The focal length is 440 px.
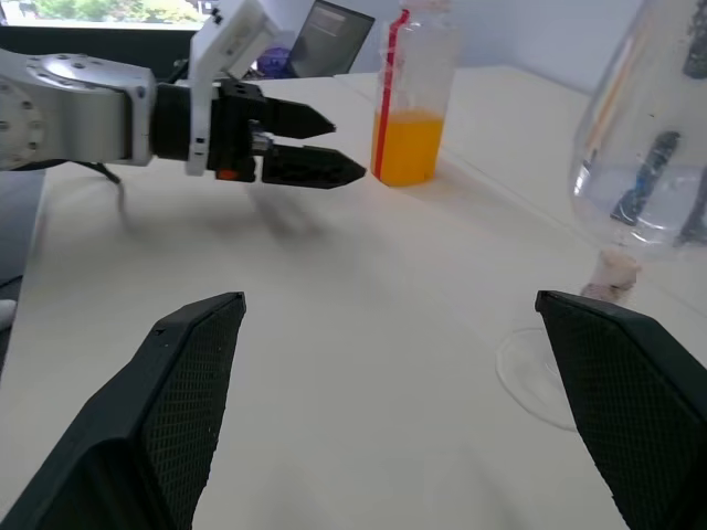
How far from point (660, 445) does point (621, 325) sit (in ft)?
0.063

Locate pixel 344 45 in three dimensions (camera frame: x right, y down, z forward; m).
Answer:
(-0.007, -0.429, 0.851)

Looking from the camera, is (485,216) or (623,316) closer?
(623,316)

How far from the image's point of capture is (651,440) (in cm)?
6.5

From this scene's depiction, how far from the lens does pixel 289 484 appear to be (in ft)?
0.597

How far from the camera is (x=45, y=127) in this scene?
0.252 metres

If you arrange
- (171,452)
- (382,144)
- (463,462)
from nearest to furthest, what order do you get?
(171,452) < (463,462) < (382,144)

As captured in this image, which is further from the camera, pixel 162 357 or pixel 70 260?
pixel 70 260

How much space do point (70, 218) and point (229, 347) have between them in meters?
0.310

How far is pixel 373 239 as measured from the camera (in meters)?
0.336

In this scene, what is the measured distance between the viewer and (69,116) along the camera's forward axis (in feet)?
0.834

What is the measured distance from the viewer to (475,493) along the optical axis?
7.29 inches

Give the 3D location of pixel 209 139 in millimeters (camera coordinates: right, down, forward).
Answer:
(-84, -77, 267)

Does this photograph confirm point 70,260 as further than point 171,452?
Yes

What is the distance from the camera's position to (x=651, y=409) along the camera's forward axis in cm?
6.6

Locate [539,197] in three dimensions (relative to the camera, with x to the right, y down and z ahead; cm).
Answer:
(17.5, -6.3, 40.0)

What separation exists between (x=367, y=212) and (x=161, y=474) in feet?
1.040

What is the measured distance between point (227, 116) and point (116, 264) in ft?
0.410

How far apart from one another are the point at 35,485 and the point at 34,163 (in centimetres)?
27.6

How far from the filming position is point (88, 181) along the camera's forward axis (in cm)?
37.7

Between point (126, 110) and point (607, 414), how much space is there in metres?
0.291

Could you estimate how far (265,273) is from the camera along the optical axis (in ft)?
0.969

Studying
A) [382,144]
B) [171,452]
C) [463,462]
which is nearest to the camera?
[171,452]
